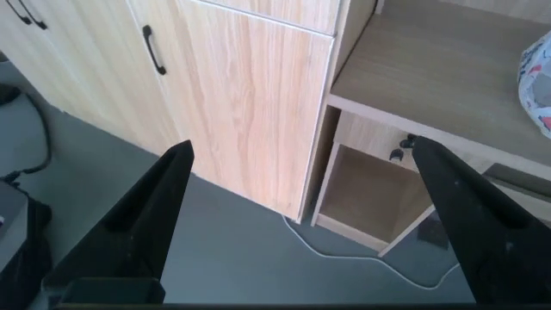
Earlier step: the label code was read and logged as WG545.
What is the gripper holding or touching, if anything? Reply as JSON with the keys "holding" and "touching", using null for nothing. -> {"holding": null, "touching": null}
checking depth order, the spot at [260, 274] or the spot at [477, 150] nearer the camera? -> The spot at [477, 150]
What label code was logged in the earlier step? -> WG545
How much distance separates the camera from the spot at [537, 86], in m? A rough figure will do. -> 0.54m
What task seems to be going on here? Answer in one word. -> Unclear
How far from the camera would you say the spot at [349, 153] is, in m? A rough figure will do. -> 1.15m
What distance separates the spot at [448, 170] from the camera, in m? A rough figure will do. -> 0.10m
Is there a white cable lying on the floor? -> Yes, there is.
